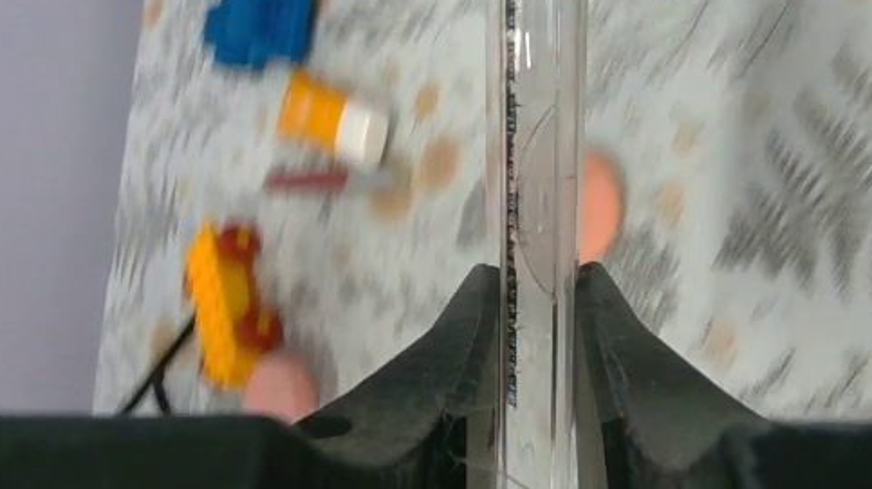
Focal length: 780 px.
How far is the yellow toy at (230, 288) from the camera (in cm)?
50.8
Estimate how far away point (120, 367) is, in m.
0.628
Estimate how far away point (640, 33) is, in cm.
34.0
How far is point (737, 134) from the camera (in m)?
0.303
